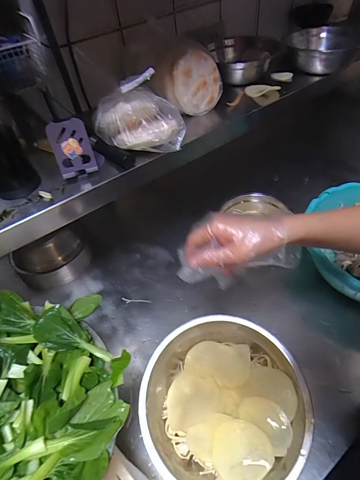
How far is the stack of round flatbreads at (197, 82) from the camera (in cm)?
56.0
